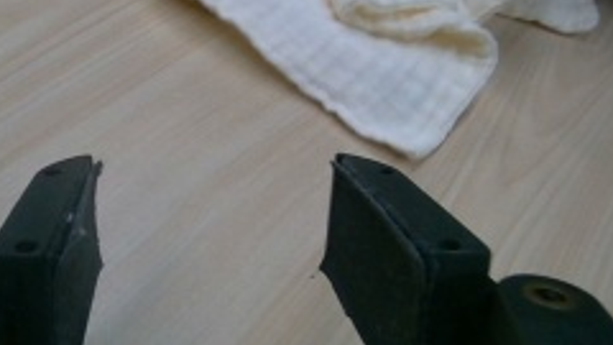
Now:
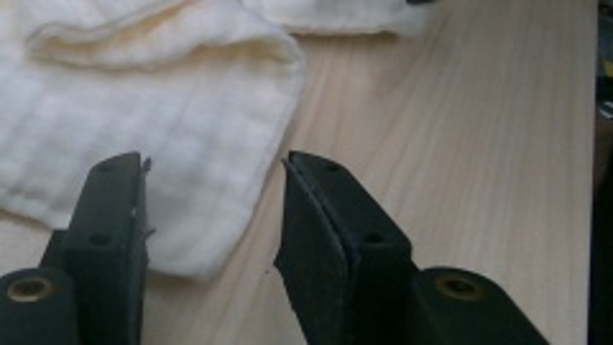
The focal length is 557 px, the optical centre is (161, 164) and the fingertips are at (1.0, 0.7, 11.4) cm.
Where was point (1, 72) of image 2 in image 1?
[315, 18]
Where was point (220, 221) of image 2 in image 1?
[426, 134]
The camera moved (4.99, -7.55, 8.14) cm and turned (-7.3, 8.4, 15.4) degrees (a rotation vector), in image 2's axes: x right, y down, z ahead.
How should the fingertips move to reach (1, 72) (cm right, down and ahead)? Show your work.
Same point in image 1: (315, 18)
Lens distortion: small
Without the rotation = (315, 18) rotated by (7.3, -8.4, -15.4) degrees = (181, -82)
Disparity in x = 181 − 1 = 180 px
Pixels from centre = 181 − 161 = 20 px
Depth = (focal length × move right − pixels from centre × move ahead) / disparity = (557 × 4.99 − 20 × 8.14) / 180 = (2779.43 − 162.8) / 180 = 2616.63 / 180 = 14.5 cm
Right of the camera = (x − centre x) × depth / focal length = (1 − 161) × 14.5 / 557 = -4.2 cm
Down from the camera = (y − centre y) × depth / focal length = (72 − 164) × 14.5 / 557 = -2.4 cm
From the fingertips = (right, down, depth) − fingertips = (-4.2, -2.4, 14.5) − (1.0, 0.7, 11.4) = (-5.2, -3.1, 3.1) cm
If I closed now, would that point be between the fingertips? no
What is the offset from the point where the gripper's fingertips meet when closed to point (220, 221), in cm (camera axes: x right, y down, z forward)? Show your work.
Same point in image 1: (426, 134)
Lens distortion: small
Without the rotation = (426, 134) rotated by (7.3, -8.4, -15.4) degrees = (311, 9)
Disparity in y = 9 − 221 = -212 px
Pixels from centre = 9 − 164 = -155 px
Depth = (focal length × move down − pixels from centre × move ahead) / disparity = (557 × (-7.55) − (-155) × 8.14) / (-212) = (-4205.35 − (-1261.7)) / (-212) = -2943.65 / (-212) = 13.9 cm
Right of the camera = (x − centre x) × depth / focal length = (220 − 161) × 13.9 / 557 = 1.5 cm
Down from the camera = (y − centre y) × depth / focal length = (221 − 164) × 13.9 / 557 = 1.4 cm
From the fingertips = (right, down, depth) − fingertips = (1.5, 1.4, 13.9) − (1.0, 0.7, 11.4) = (0.5, 0.7, 2.5) cm
If I closed now, would that point be between the fingertips? no
